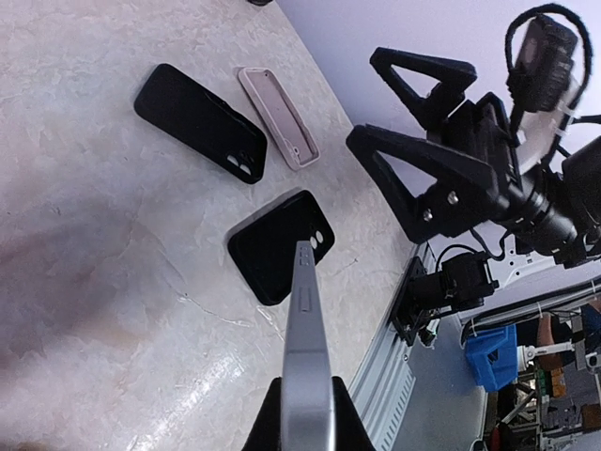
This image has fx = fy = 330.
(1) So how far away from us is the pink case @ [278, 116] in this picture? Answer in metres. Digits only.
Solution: 0.423
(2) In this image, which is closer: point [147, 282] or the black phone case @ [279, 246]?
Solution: point [147, 282]
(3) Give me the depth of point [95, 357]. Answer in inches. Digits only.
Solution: 6.7
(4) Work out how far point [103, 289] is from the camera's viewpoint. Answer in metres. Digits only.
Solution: 0.193
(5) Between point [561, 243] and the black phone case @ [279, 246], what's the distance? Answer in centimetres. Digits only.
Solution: 26.0
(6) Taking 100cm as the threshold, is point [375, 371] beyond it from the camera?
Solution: Nope
